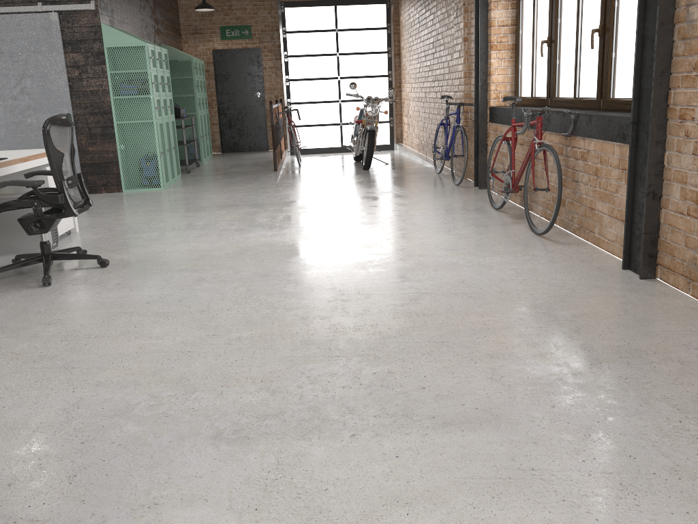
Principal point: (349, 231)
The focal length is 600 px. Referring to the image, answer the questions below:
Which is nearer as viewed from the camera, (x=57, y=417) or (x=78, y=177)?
(x=57, y=417)

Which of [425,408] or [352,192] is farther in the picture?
[352,192]

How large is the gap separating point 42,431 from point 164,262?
226cm

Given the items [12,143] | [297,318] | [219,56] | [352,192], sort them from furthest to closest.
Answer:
[219,56] > [12,143] > [352,192] > [297,318]

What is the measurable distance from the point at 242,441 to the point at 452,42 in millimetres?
7013

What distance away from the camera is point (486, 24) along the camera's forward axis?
6432 mm

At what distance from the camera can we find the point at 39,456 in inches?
79.5

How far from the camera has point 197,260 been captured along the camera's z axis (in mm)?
4382

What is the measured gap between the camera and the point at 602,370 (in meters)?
2.44

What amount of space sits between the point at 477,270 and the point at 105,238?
10.6 feet

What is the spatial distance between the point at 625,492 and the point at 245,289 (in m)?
2.44

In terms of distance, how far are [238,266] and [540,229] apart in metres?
2.27

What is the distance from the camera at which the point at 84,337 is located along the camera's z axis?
3.03m

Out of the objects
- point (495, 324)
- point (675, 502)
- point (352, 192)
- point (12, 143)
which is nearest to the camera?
point (675, 502)

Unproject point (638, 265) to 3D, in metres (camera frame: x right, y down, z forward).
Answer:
(1.73, 0.20, 3.60)

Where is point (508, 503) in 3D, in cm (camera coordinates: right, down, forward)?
(45, 76, 169)

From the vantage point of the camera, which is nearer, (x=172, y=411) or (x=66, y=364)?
(x=172, y=411)

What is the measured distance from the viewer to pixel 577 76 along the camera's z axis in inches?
196

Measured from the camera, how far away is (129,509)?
5.70 feet

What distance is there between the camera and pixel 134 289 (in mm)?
3769

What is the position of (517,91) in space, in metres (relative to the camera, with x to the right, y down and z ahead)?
(1.78, -1.48, 6.41)

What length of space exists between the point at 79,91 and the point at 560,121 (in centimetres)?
583

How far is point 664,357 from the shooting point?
2.52m
